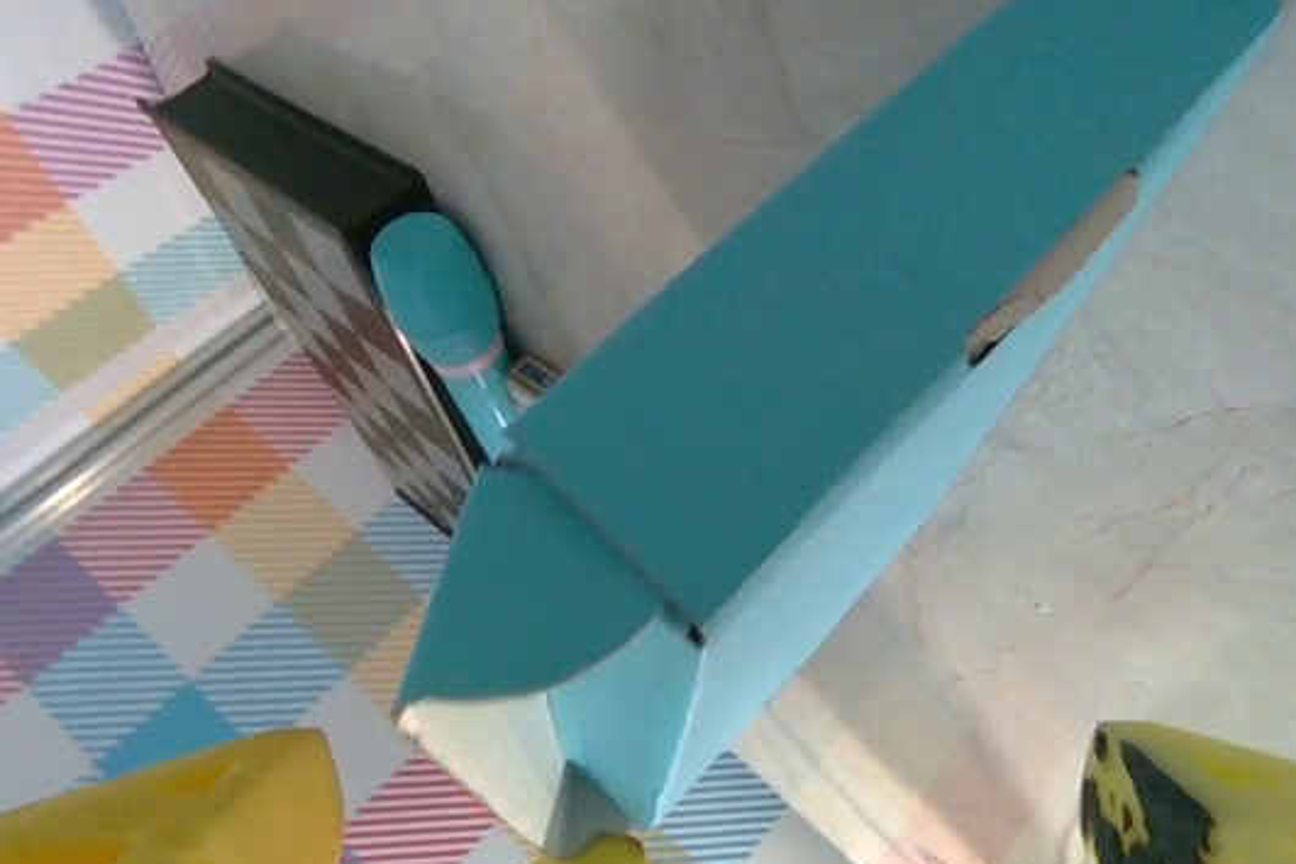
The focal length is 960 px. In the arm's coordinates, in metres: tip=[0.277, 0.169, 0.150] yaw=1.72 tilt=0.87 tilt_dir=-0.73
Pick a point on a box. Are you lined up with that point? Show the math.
Box: pixel (850, 360)
Where the gripper would land if it went straight down: (1291, 100)
Gap right in the picture: about -0.015 m
Gap up in the picture: about 0.012 m, ignoring height (the point only appears below the landing spot because of the viewpoint)
Picture right, in the arm's axes = (cos(yaw), sin(yaw)) = (cos(1.72), sin(1.72)) = (-0.149, 0.989)
Picture up, in the arm's axes = (-sin(yaw), cos(yaw)) = (-0.989, -0.149)
Move = gap right * picture right + gap up * picture up = -0.015 * (-0.149, 0.989) + 0.012 * (-0.989, -0.149) = (-0.010, -0.017) m
Target = tip + move = (0.277, 0.169) + (-0.010, -0.017) = (0.267, 0.152) m
Length of the move = sqrt((-0.010)^2 + (-0.017)^2) = 0.01972 m
Lined up (within 0.02 m)? 0.01972 < 0.02, so yes
